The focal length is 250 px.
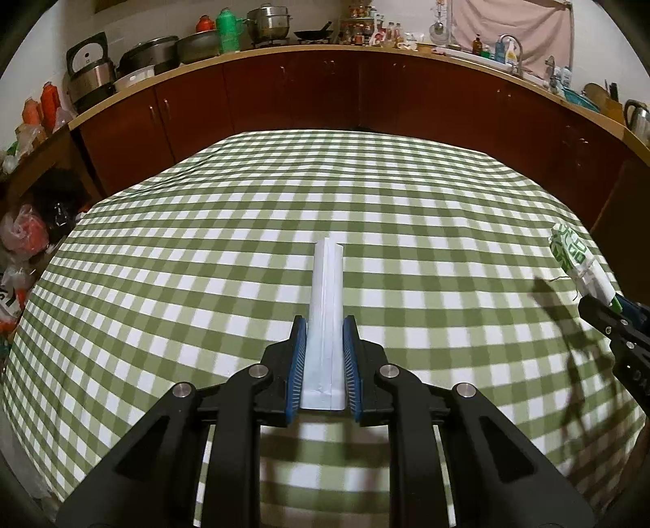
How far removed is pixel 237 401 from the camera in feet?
0.206

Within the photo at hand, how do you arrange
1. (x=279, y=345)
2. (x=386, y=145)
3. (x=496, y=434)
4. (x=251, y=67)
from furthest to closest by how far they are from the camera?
(x=251, y=67), (x=386, y=145), (x=279, y=345), (x=496, y=434)

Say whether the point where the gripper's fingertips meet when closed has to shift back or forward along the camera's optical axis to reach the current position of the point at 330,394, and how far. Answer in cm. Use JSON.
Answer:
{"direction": "back", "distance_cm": 2.5}

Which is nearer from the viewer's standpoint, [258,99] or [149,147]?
[149,147]

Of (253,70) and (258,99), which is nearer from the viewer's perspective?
(253,70)

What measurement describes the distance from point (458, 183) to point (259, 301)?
0.271 m

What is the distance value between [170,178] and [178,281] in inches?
11.08

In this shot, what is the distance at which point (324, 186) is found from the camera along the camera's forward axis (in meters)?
0.262

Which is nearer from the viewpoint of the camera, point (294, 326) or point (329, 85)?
point (294, 326)

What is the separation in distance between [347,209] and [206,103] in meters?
1.105

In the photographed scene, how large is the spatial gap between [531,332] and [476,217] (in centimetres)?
13.2

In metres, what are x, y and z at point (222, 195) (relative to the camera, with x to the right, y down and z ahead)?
(-0.118, -0.076, 0.262)

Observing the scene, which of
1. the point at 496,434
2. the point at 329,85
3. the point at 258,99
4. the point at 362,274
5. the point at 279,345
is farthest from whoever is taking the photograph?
the point at 329,85

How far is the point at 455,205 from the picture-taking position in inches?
9.21

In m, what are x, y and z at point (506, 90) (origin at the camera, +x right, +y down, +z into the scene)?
(1.079, -1.027, 0.927)

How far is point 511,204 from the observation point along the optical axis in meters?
0.239

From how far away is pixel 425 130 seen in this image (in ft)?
5.013

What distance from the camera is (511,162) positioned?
122.2 cm

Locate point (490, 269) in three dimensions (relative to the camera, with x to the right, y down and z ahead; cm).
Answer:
(13.7, 0.6, 17.7)

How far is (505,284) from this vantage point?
16.6cm

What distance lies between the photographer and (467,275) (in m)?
0.174

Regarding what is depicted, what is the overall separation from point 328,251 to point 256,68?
1.324 metres

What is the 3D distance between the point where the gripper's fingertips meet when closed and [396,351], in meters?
0.048

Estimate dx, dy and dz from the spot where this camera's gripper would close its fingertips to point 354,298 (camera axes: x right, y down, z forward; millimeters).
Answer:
(19, -11, 38)

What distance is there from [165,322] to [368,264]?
16.2cm

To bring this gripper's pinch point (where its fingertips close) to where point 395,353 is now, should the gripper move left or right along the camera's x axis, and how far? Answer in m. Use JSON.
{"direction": "right", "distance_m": 0.042}

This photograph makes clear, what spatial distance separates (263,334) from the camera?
0.153m
